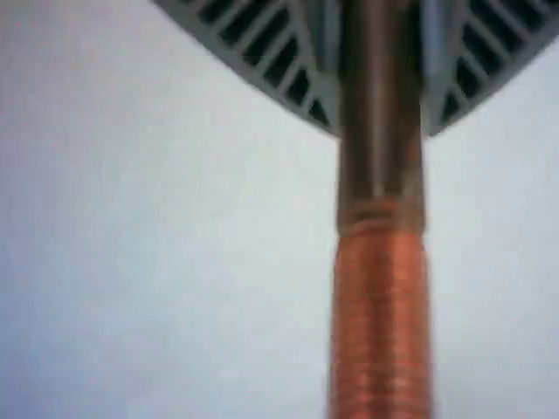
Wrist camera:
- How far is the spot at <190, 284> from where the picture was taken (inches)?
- Close to 8.9 in.
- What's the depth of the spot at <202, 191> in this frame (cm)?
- 19.8 cm or so.
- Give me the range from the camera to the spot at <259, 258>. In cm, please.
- It's about 21.6 cm away.
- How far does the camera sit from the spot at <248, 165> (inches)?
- Around 7.5 in.
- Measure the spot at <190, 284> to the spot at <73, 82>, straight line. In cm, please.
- Best guess: 11.8 cm.
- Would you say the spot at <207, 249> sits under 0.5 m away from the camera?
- yes
